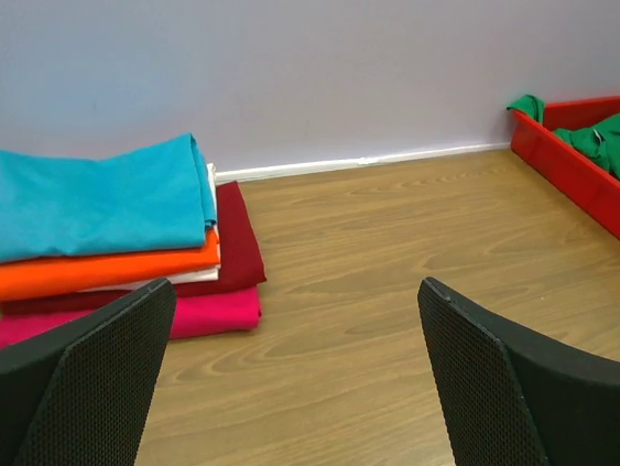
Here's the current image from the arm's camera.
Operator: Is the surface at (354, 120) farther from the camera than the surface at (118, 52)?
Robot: yes
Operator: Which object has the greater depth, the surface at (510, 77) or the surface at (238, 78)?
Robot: surface at (510, 77)
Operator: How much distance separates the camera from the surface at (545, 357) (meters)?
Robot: 0.080
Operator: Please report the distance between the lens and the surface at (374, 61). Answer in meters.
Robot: 0.656
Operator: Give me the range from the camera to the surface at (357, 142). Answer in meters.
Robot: 0.747
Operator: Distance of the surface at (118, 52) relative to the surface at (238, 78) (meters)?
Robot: 0.157
